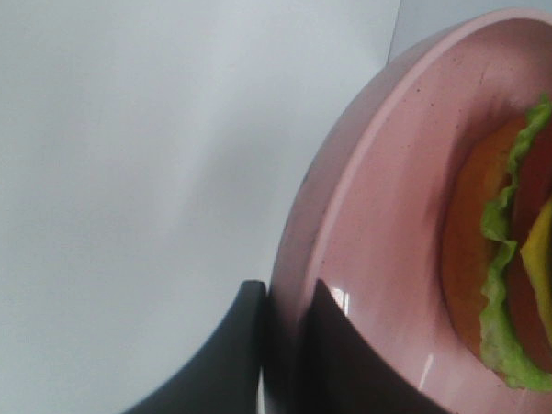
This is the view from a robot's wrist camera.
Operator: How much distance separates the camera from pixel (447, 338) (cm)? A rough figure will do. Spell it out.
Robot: seventeen centimetres
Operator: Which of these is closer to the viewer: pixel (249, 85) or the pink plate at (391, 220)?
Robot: the pink plate at (391, 220)
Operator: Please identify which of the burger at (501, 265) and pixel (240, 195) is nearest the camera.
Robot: the burger at (501, 265)
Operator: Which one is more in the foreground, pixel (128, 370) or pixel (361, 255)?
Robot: pixel (361, 255)
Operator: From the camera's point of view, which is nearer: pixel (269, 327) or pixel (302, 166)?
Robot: pixel (269, 327)
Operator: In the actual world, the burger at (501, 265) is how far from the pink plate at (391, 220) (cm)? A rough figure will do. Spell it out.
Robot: four centimetres
